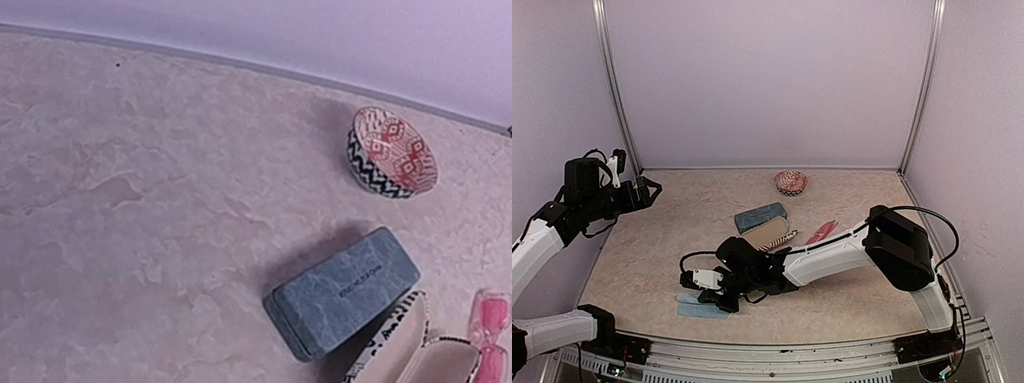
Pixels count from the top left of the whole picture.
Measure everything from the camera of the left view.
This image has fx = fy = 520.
How broad is the blue-teal hard case located at (x=343, y=293)?
Answer:
2.6 in
Say which is more distant from the camera: the blue-teal hard case located at (x=343, y=293) or the red patterned bowl located at (x=393, y=152).
Answer:
the red patterned bowl
What depth would a depth sensor at the camera report for the black-and-white patterned case located at (x=413, y=379)?
Answer:
16.5 in
